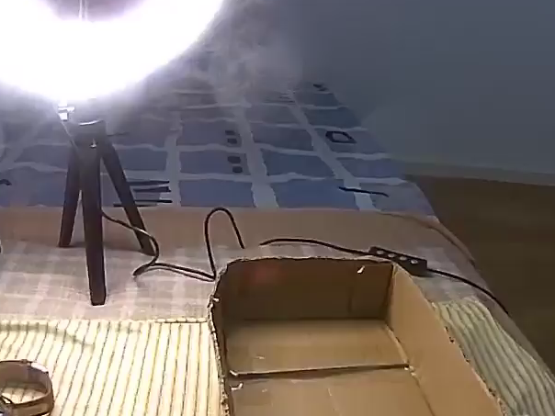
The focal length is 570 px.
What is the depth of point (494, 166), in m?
1.97
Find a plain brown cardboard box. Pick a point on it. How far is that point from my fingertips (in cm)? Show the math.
Where the fingertips would meet: at (252, 404), depth ~ 12.9 cm
Plain brown cardboard box: at (358, 415), depth ~ 41.8 cm
Forward = object depth - fingertip depth = 41.8 - 12.9 = 28.9 cm
Right of the fingertips ~ 8.4 cm
Down from the fingertips ~ 9.2 cm
Distance = sqrt(forward**2 + right**2 + down**2) = sqrt(28.9**2 + 8.4**2 + 9.2**2) = 31.5 cm
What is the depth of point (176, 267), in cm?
61.8
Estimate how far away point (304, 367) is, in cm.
46.6
